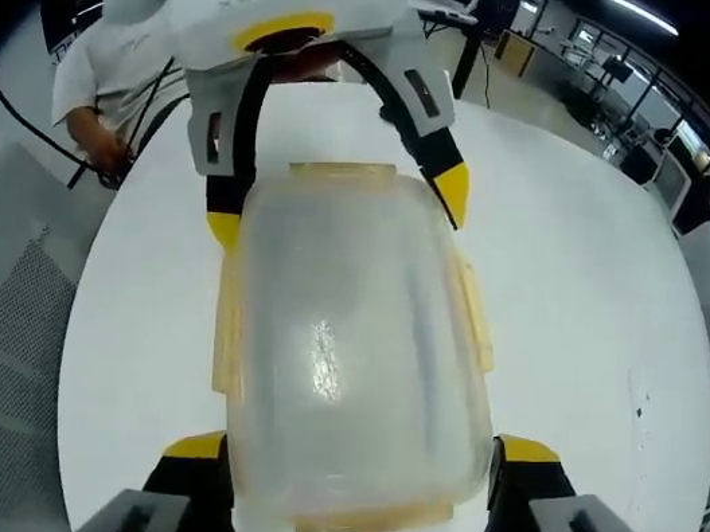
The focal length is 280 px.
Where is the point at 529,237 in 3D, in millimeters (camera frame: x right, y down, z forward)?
(178, -35, 252)

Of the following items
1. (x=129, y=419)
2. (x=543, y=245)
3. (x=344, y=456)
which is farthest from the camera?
(x=543, y=245)

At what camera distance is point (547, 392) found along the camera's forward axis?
6.77 inches

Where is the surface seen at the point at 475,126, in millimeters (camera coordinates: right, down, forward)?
(173, -209, 353)

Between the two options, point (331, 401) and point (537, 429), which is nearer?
point (331, 401)

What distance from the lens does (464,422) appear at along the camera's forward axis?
0.12 metres

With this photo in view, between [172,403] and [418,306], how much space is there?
0.17 metres

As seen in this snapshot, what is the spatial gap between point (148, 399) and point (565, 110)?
424.7 centimetres

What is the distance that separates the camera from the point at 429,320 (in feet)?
0.50

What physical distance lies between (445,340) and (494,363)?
0.232ft

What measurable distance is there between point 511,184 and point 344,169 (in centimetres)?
23.0

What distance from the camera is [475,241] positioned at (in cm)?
23.8

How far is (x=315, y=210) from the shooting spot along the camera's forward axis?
173mm

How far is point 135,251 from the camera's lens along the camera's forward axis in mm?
201

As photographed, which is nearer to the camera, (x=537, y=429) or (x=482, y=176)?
(x=537, y=429)

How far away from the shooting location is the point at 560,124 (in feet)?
6.93

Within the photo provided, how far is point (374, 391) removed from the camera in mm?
132

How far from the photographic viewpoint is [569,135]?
6.647 feet

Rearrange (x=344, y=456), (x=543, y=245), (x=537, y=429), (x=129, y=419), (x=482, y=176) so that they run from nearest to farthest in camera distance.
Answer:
(x=344, y=456), (x=129, y=419), (x=537, y=429), (x=543, y=245), (x=482, y=176)

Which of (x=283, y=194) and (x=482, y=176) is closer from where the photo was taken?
(x=283, y=194)

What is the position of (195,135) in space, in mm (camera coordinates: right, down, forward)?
(-81, -70, 118)

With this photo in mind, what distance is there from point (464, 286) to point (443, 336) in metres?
0.03

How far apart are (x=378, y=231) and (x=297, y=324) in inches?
2.91
